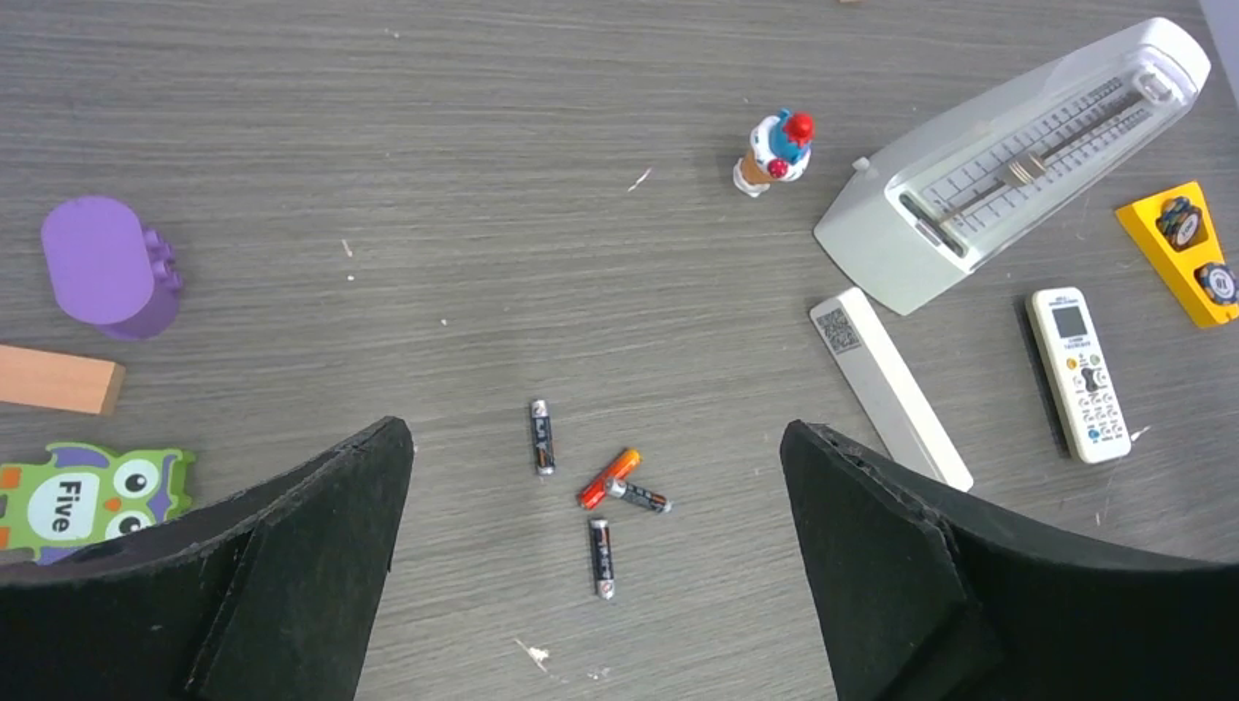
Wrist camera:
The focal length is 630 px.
Q1. Which of the remote control seen at (1060, 317) and the battery seen at (630, 492) is the camera farther from?
A1. The remote control

Q2. The length of the remote control seen at (1060, 317) is what?
A2. 13.0cm

